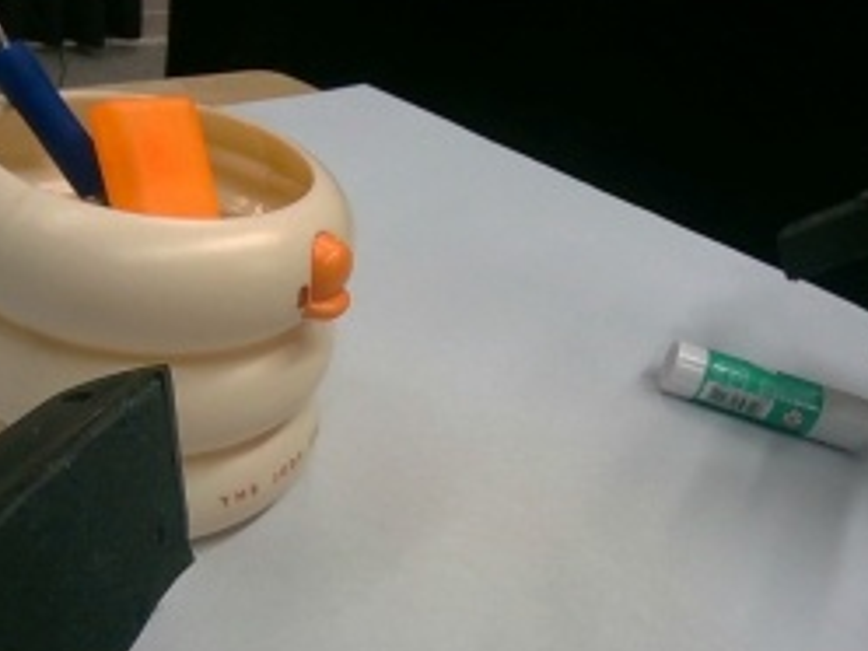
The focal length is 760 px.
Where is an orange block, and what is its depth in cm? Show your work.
Location: (145, 127)
Edge pixels: (103, 172), (205, 146)
Apparent size = sqrt((205 - 103)^2 + (172 - 146)^2) = 105 px
True size ≈ 2.6 cm
Depth = focal length * true size / apparent size = 760 * 2.6 / 105 = 18.8 cm
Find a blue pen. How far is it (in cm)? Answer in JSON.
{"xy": [15, 71], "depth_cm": 18.3}
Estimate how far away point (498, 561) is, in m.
0.244
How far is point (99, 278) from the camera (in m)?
0.156
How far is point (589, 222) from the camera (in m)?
0.512
